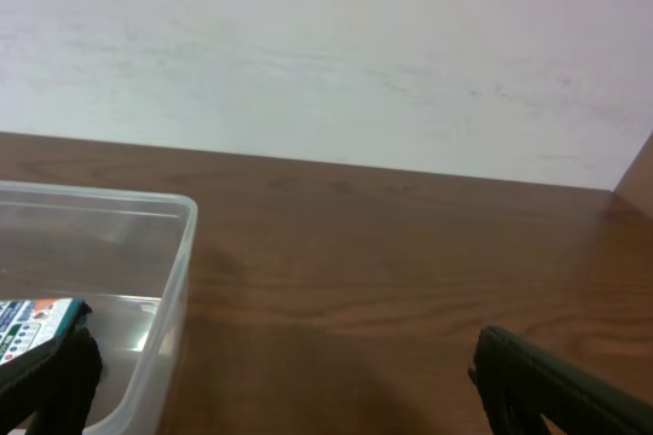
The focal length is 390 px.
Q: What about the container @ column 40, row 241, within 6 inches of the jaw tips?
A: No
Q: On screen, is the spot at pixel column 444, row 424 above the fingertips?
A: No
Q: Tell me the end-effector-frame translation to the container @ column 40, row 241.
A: 7.6 inches to the left, 2.9 inches down, 7.8 inches forward
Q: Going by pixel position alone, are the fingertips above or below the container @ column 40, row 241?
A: Below
